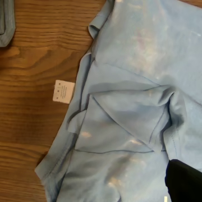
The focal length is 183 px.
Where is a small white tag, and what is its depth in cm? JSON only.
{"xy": [64, 91], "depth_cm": 22.6}
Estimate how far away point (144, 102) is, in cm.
20.1
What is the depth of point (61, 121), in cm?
23.1
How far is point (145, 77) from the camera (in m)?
0.217
